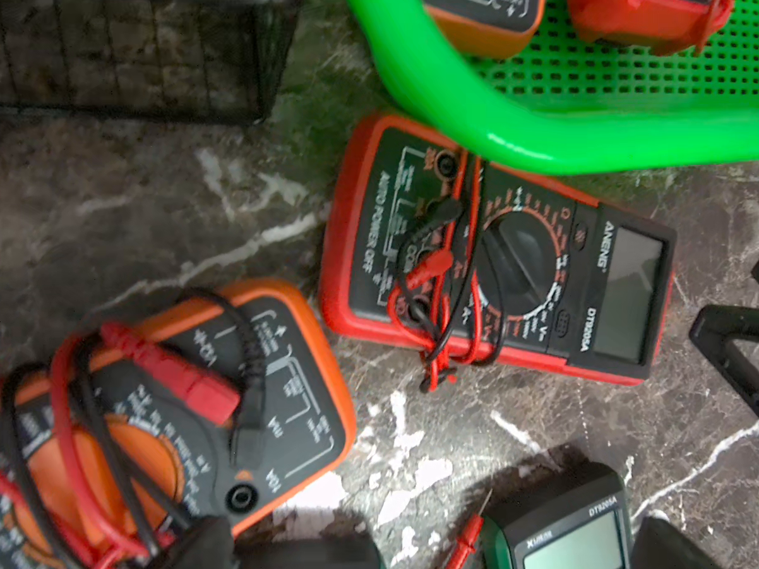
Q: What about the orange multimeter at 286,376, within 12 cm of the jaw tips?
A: Yes
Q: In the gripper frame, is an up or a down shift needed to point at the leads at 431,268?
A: Up
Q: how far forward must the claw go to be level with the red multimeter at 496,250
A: Around 113 mm
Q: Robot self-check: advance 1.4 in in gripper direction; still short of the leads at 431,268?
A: Yes
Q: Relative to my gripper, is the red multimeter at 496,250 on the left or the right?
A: Right
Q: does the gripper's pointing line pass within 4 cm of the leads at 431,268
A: Yes
